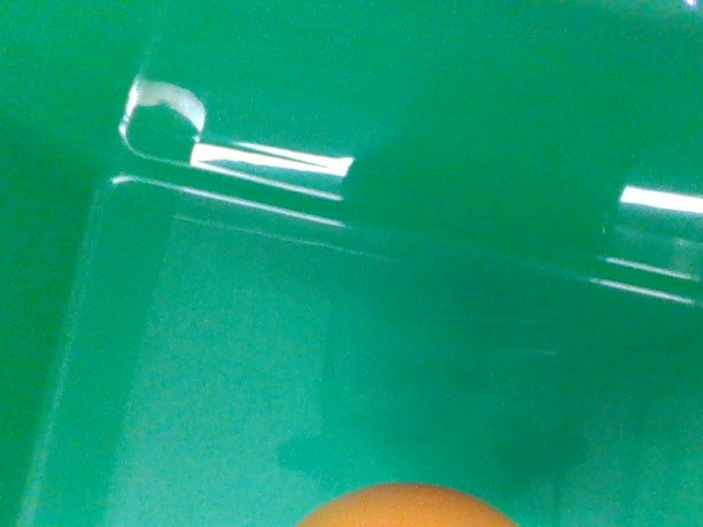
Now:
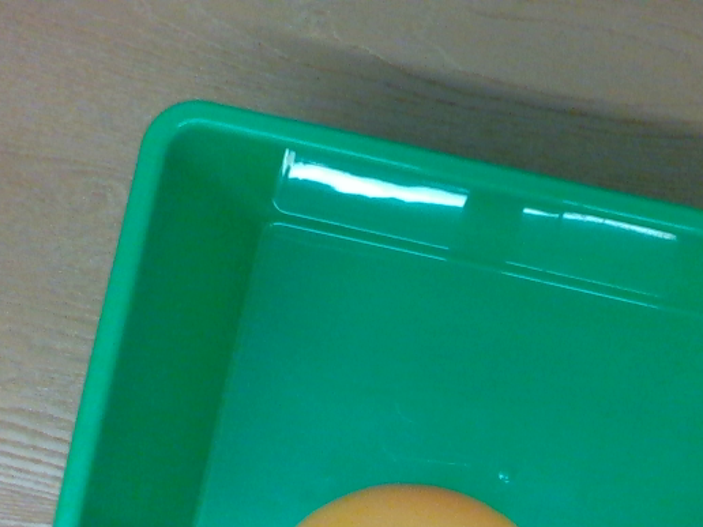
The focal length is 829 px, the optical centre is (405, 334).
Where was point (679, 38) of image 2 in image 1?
out of view
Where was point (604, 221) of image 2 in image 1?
out of view
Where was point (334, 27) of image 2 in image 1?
out of view
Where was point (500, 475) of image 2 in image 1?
out of view
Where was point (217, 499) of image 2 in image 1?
out of view
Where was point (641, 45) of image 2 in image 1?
out of view
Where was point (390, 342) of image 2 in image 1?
[362, 425]
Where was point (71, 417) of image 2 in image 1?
out of view
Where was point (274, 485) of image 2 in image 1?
out of view
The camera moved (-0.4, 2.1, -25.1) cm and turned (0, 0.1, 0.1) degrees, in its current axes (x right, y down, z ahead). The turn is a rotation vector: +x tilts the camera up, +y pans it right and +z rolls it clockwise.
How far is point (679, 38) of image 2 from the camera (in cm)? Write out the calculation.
Match in image 1: out of view, so can't triangulate
Depth ≈ 48.5 cm
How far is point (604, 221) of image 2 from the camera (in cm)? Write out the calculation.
Match in image 1: out of view, so can't triangulate
Depth ≈ 37.0 cm
